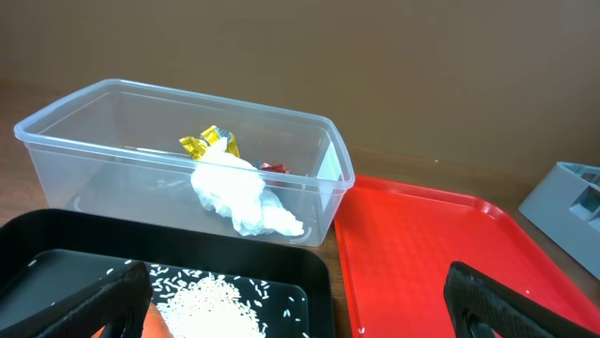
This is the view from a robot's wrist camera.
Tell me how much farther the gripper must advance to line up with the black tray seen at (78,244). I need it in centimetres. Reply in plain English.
Approx. 14.7 cm.
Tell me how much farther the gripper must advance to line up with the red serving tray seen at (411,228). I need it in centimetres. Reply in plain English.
Approx. 27.4 cm.
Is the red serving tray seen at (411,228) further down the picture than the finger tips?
No.
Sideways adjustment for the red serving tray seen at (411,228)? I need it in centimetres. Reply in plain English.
Something like 15.5 cm right.
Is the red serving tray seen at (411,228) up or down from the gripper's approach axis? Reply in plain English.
Move down.
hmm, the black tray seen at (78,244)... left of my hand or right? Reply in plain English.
I'm going with left.
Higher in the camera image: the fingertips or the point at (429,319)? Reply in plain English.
In the camera image, the fingertips appear higher than the point at (429,319).
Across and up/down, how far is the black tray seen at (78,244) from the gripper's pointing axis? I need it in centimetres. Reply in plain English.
Move the gripper 20.3 cm left and 11.1 cm down.
